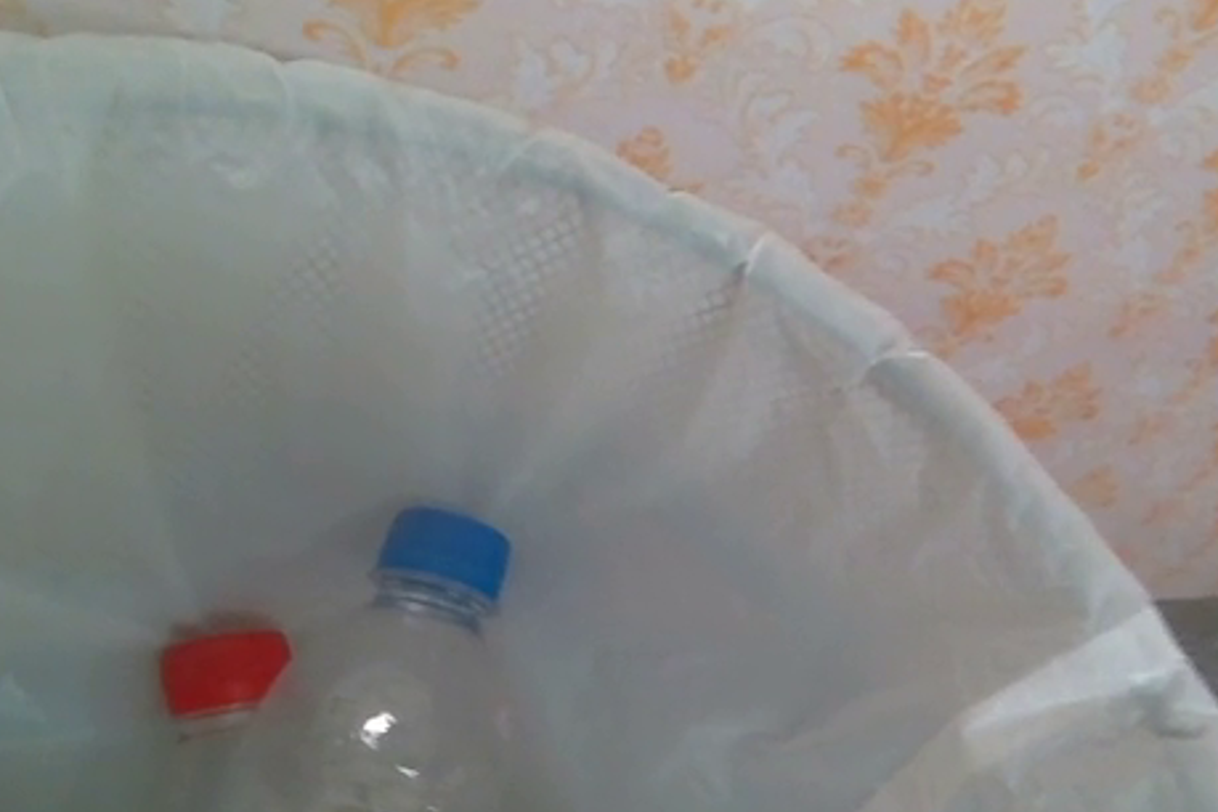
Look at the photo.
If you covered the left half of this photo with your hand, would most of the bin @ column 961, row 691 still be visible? yes
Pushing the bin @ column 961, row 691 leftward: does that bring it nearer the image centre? yes
